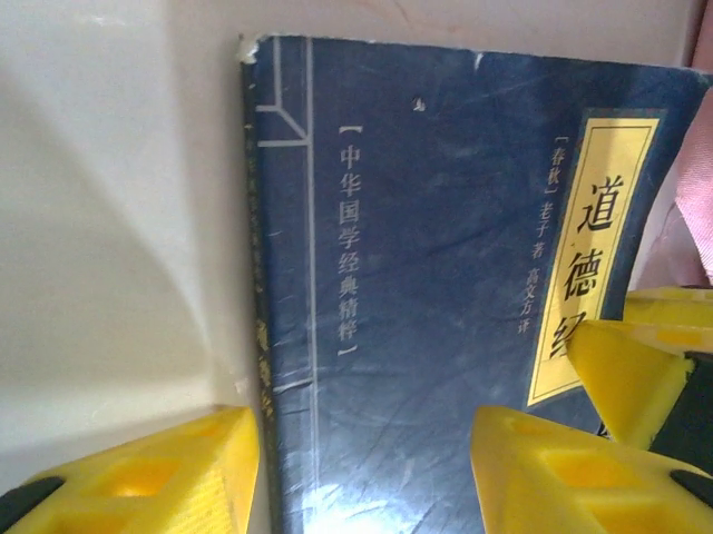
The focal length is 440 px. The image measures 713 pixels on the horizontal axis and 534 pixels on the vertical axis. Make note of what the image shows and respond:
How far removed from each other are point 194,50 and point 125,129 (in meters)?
0.017

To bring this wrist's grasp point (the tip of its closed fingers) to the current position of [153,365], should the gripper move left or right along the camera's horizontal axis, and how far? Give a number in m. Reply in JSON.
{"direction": "left", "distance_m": 0.040}

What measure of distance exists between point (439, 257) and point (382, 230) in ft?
0.058

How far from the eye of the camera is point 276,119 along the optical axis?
72 mm

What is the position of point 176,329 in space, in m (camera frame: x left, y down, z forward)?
(0.034, 0.012, 0.082)

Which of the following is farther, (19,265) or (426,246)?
(426,246)

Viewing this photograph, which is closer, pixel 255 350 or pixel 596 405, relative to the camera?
pixel 255 350

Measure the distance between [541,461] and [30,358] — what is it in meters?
0.083

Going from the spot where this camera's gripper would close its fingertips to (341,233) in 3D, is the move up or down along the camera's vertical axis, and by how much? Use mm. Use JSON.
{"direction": "up", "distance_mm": 41}

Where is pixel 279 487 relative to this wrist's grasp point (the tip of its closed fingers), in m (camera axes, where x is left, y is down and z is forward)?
(0.020, 0.017, 0.008)

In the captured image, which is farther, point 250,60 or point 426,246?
point 426,246

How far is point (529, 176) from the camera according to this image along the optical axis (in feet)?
0.344

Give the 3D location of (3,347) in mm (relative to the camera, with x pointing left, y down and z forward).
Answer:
(55, 13, 67)

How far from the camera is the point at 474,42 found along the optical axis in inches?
3.84

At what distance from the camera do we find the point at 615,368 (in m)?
0.120

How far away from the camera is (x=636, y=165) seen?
0.125 meters

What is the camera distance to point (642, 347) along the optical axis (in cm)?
11.4

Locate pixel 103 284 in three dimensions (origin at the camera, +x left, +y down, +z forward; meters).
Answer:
(0.042, 0.003, 0.072)

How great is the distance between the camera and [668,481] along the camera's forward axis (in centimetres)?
6.1

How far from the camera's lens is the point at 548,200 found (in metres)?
0.111

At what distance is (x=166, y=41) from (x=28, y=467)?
75mm

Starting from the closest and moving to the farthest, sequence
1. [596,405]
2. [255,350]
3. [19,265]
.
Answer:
[19,265] < [255,350] < [596,405]

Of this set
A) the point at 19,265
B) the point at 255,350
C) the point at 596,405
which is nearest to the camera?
the point at 19,265

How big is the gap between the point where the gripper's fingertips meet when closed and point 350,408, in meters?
0.009

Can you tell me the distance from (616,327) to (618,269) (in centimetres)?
2.3

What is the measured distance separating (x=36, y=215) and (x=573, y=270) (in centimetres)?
12.6

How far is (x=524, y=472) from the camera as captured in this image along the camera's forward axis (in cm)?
6.6
